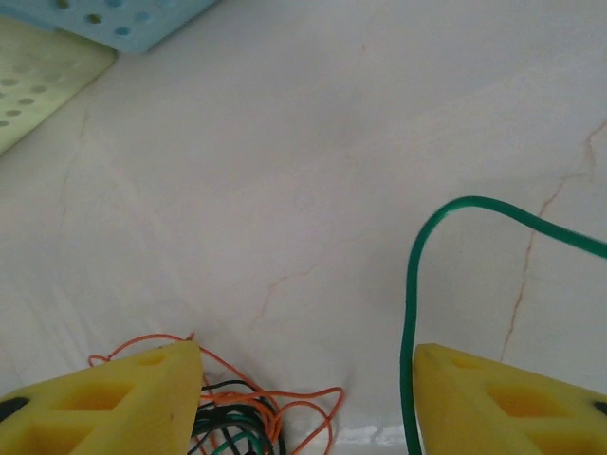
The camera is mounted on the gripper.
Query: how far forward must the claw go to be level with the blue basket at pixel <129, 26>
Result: 0.134 m
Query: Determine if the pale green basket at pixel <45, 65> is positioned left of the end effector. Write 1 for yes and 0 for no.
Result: 1
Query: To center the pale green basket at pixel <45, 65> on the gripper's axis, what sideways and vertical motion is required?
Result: 0.141 m to the left and 0.061 m up
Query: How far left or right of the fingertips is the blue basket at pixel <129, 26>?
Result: 0.086 m to the left
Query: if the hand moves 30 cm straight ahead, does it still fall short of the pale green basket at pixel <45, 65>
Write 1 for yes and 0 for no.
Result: 0
